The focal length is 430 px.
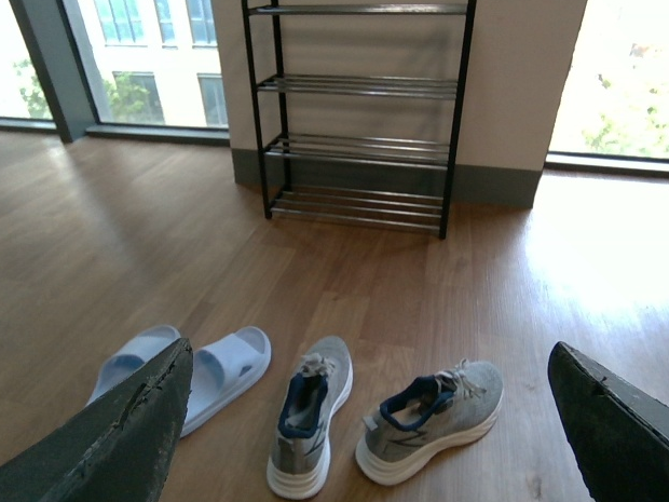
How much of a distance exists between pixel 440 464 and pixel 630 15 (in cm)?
164.6

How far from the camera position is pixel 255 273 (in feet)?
3.27

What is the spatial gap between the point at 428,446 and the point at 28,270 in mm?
1001

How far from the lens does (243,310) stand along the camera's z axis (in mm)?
892

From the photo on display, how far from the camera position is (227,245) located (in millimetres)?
1100

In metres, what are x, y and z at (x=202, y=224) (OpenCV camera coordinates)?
(-0.369, -0.075, 1.200)

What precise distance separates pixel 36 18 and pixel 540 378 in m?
2.12

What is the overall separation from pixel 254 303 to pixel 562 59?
0.94 m

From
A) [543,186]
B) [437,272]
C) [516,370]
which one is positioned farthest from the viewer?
[543,186]

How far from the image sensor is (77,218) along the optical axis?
4.074ft

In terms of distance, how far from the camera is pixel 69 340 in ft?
2.72

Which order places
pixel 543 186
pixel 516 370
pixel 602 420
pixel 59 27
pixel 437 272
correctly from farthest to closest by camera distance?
pixel 59 27 > pixel 543 186 > pixel 437 272 > pixel 516 370 > pixel 602 420

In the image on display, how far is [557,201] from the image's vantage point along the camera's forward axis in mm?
1301

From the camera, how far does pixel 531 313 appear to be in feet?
2.82

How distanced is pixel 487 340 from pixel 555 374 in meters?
0.76

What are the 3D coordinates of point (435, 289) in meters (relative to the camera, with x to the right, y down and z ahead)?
(0.219, 0.085, 0.933)

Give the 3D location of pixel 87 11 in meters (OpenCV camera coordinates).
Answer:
(-1.098, -1.067, 1.911)

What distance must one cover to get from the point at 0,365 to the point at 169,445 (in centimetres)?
91.8

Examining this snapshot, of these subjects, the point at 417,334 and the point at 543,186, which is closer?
the point at 417,334

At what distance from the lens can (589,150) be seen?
1.71 meters

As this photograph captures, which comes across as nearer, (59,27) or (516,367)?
(516,367)

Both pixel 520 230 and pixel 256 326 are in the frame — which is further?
pixel 520 230

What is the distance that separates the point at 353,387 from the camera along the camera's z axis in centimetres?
72.2
